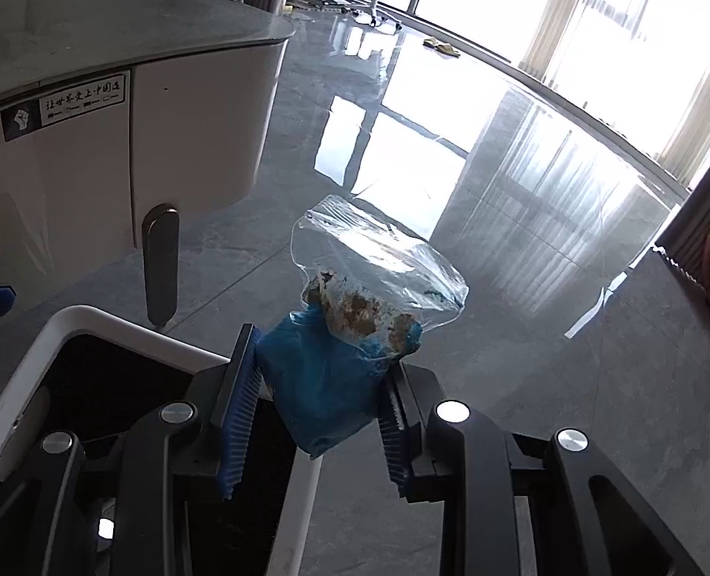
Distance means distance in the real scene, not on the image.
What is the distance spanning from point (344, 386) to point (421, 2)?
4238mm

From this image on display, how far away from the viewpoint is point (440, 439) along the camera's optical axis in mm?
79

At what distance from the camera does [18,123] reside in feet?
0.69

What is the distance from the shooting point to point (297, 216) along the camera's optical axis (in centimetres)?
87.0

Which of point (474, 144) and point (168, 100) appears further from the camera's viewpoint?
point (474, 144)

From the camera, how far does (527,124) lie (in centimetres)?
208.8

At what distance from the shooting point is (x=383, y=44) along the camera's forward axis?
237.1 centimetres

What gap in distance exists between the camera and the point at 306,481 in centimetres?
22.5

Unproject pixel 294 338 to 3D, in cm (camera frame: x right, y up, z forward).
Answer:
(-1.6, -1.4, 10.9)

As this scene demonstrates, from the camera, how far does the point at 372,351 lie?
0.335 ft

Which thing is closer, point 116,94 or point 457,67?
point 116,94

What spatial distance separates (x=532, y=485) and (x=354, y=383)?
1.97 inches

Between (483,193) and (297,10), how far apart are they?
229.4cm

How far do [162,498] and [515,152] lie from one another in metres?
1.88

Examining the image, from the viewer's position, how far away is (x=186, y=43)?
307mm

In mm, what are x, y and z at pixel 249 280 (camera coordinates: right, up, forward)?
(-186, 13, 705)

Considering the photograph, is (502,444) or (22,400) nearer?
(502,444)

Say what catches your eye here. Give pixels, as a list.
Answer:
- clear plastic bag [369, 268]
